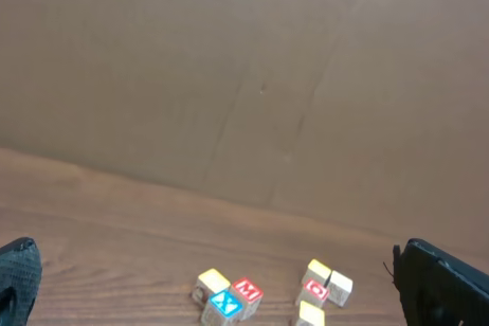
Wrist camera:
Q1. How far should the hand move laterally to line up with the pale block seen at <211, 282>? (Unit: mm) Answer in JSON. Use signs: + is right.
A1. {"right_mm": -4}

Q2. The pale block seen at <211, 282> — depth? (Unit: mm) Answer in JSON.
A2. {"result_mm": 401}

